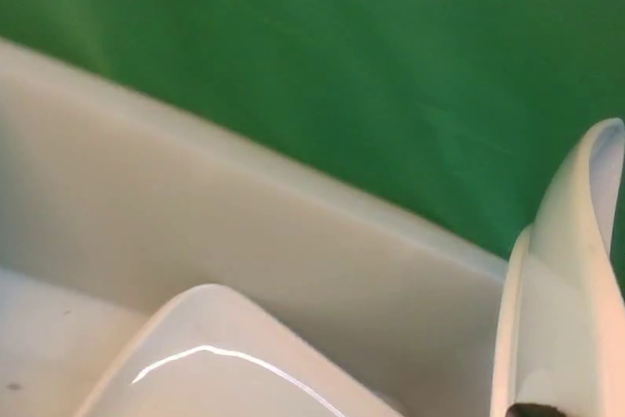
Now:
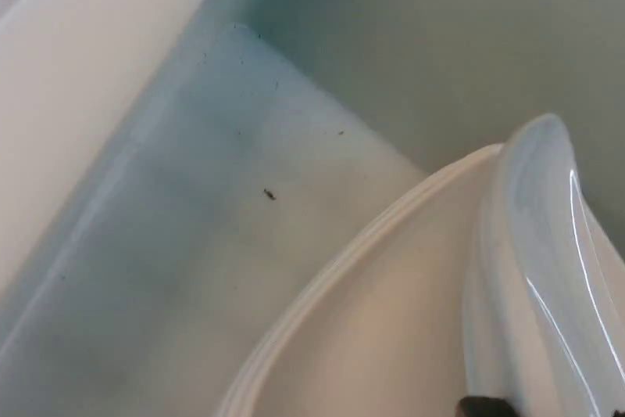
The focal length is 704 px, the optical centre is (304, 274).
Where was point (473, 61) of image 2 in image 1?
[136, 249]
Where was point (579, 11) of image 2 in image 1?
[184, 211]
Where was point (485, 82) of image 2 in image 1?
[152, 258]
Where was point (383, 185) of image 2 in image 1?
[114, 338]
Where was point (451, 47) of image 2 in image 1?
[117, 244]
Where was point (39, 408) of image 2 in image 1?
out of view
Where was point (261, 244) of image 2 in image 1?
out of view
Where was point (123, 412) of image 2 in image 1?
out of view
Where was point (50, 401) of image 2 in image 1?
out of view
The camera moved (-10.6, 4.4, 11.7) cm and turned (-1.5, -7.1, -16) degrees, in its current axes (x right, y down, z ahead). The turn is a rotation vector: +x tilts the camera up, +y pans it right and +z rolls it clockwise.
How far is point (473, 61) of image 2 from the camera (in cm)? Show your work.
In image 1: (136, 249)
Lens distortion: small
Without the rotation = (136, 249) rotated by (1.5, 7.1, 16) degrees = (240, 199)
Disparity in x = 240 - 473 = -233 px
Pixels from centre = 240 - 304 = -64 px
Depth = (focal length × move right - pixels from centre × move ahead) / disparity = (704 × (-10.6) - (-64) × 11.7) / (-233) = (-7462.4 - (-748.8)) / (-233) = -6713.6 / (-233) = 28.8 cm
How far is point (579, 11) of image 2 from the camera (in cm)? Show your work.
In image 1: (184, 211)
Lens distortion: small
Without the rotation = (184, 211) rotated by (1.5, 7.1, 16) degrees = (295, 175)
Disparity in x = 295 - 579 = -284 px
Pixels from centre = 295 - 304 = -9 px
Depth = (focal length × move right - pixels from centre × move ahead) / disparity = (704 × (-10.6) - (-9) × 11.7) / (-284) = (-7462.4 - (-105.3)) / (-284) = -7357.1 / (-284) = 25.9 cm
